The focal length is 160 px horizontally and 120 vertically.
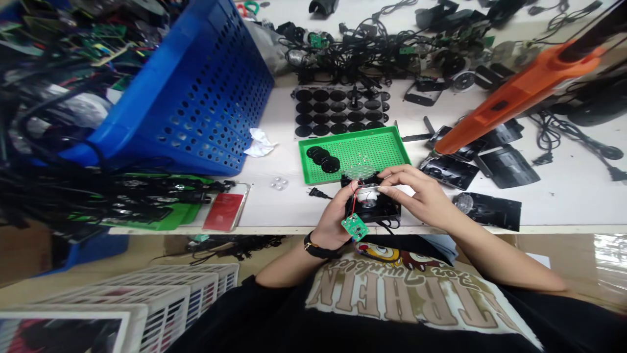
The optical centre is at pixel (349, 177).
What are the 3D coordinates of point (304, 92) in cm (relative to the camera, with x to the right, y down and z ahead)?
(-13.1, -32.7, 45.6)

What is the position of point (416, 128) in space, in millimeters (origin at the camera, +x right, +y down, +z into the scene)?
(170, -166, 403)

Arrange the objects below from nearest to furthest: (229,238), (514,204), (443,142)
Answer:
(443,142), (514,204), (229,238)

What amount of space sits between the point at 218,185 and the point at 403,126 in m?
0.465

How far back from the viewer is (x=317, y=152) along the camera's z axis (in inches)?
15.76

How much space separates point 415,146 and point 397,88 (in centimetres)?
24.7

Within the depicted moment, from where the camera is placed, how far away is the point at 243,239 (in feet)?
2.102

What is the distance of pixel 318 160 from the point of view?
1.289 ft

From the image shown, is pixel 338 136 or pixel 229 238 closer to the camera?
pixel 338 136

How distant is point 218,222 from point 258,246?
532 mm

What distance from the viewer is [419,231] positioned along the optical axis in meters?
0.332

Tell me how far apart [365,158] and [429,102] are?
273 mm

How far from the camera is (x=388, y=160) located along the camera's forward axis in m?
0.383

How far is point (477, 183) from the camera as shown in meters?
0.370

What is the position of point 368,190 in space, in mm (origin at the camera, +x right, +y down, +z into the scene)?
(30, 25, 250)

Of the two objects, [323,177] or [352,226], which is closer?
[352,226]

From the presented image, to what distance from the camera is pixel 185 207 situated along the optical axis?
1.081 feet

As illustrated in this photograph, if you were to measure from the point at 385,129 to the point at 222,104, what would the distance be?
0.350 m

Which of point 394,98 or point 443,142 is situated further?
point 394,98

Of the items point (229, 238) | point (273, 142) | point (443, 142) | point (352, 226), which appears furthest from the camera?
point (229, 238)

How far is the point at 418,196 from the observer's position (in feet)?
0.698

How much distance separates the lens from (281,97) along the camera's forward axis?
0.466 meters

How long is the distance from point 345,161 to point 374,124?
16.2 centimetres
